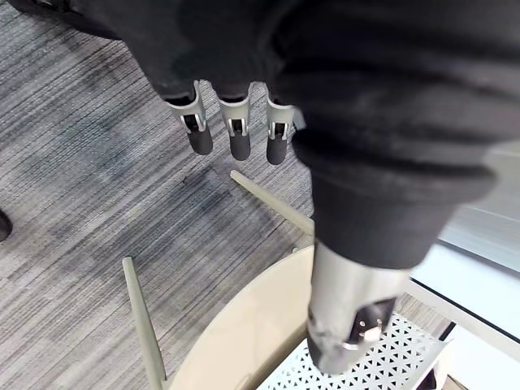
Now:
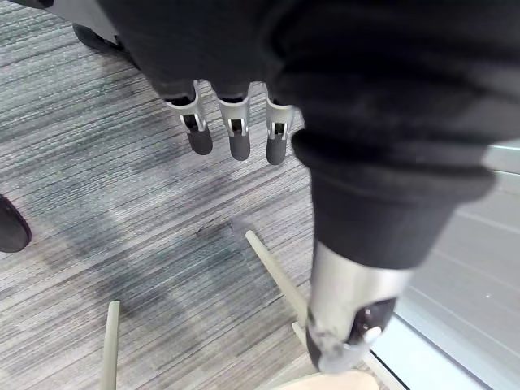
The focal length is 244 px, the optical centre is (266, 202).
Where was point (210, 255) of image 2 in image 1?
[201, 200]
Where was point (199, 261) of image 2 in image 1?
[193, 207]
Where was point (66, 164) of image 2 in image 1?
[36, 133]
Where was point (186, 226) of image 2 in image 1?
[171, 176]
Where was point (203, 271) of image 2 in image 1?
[200, 217]
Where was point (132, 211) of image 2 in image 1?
[115, 170]
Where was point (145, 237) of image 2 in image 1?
[135, 193]
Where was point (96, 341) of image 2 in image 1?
[120, 296]
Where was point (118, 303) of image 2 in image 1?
[130, 259]
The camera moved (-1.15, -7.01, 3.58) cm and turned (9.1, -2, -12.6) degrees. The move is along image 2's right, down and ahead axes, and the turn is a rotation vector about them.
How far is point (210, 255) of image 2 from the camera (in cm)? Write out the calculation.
In image 1: (201, 200)
Lens distortion: small
Without the rotation = (201, 200) rotated by (-9.1, 2, 12.6) degrees = (207, 225)
Parallax in y = 225 - 255 = -30 px
Pixels from centre = 225 - 202 = 23 px
Depth = (focal length · move down - pixels from centre · move ahead) / parallax = (244 · (-7.01) - 23 · 3.58) / (-30) = (-1710.44 - 82.34) / (-30) = -1792.78 / (-30) = 59.8 cm
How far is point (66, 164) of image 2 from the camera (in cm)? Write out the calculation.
In image 1: (36, 133)
Lens distortion: small
Without the rotation = (36, 133) rotated by (-9.1, 2, 12.6) degrees = (76, 131)
Parallax in y = 131 - 164 = -33 px
Pixels from centre = 131 - 202 = -71 px
Depth = (focal length · move down - pixels from centre · move ahead) / parallax = (244 · (-7.01) - (-71) · 3.58) / (-33) = (-1710.44 - (-254.18)) / (-33) = -1456.26 / (-33) = 44.1 cm
